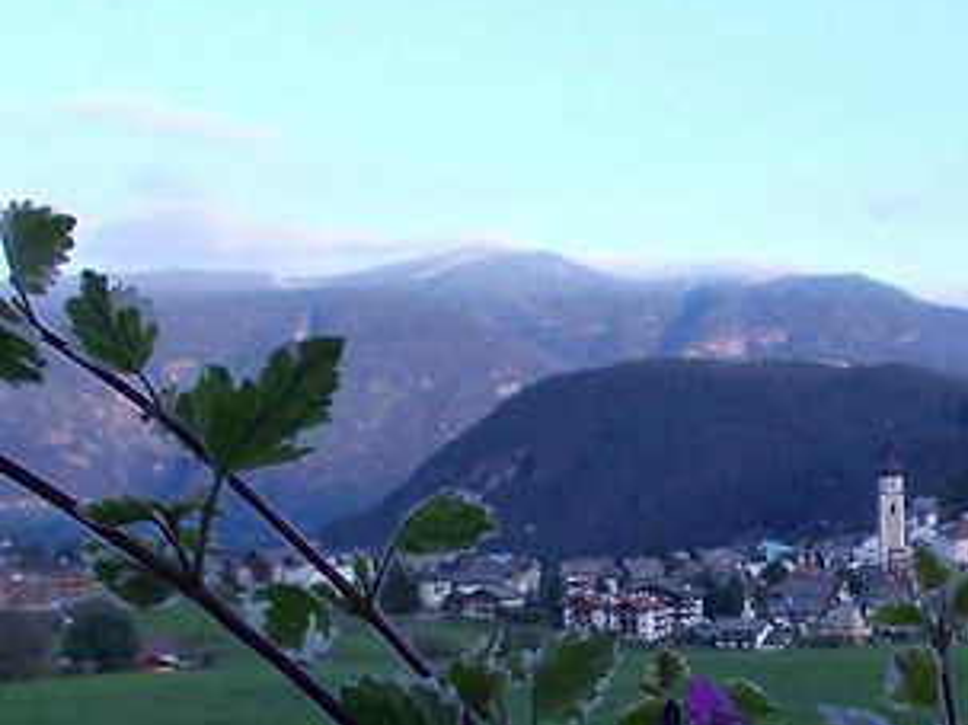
Could you tell me the width of the green leaf at (263, 407)? (in centimeters) Answer in JSON. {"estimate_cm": 3.4}
Give the depth of the green leaf at (263, 407) relative to the camera. (in centimeters) Answer in JSON. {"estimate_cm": 80.4}
Before I go further, how long is the green leaf at (263, 407)? (in centimeters) Answer in JSON. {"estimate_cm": 5.1}
